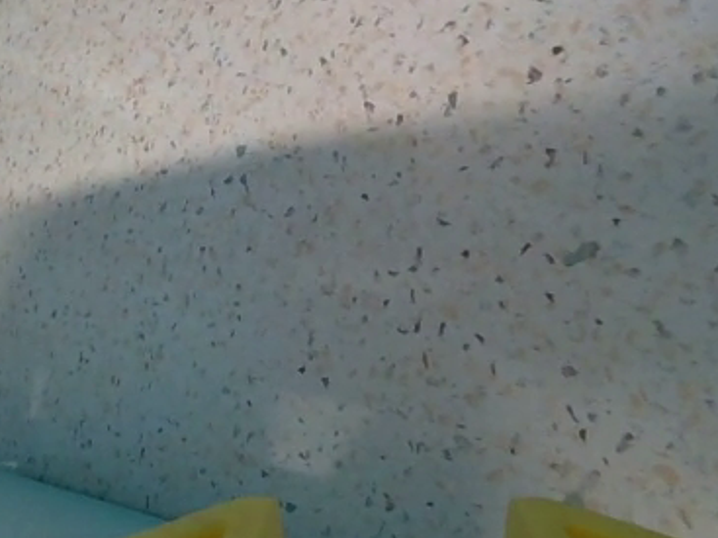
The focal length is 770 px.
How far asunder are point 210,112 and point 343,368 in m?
0.09

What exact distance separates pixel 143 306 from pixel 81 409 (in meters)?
0.05

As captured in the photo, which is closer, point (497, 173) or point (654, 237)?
point (654, 237)

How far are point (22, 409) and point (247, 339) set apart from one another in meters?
0.13

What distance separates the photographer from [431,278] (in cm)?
16.3

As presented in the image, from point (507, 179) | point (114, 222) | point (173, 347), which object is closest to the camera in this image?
point (507, 179)

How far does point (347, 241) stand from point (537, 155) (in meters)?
0.05

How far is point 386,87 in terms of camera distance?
0.18 meters

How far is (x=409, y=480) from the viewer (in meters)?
0.16

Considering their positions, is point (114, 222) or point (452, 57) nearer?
point (452, 57)

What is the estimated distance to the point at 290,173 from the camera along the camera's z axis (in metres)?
0.20

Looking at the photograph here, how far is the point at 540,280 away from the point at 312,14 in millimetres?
102

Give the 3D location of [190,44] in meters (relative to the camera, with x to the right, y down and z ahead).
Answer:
(-0.053, -0.071, 0.240)

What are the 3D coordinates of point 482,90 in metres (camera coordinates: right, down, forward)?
(0.026, -0.038, 0.160)

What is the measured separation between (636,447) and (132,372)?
159mm

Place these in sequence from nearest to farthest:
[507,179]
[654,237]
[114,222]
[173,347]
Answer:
[654,237], [507,179], [173,347], [114,222]

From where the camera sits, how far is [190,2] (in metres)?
0.24

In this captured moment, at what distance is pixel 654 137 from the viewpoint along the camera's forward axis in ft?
0.44

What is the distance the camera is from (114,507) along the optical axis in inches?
8.91

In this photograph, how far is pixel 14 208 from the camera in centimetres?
31.3

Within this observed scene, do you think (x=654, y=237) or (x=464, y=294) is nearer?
(x=654, y=237)

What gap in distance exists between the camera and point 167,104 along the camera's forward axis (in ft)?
0.80

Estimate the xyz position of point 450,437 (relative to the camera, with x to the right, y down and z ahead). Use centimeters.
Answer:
(1.8, 3.4, 15.4)
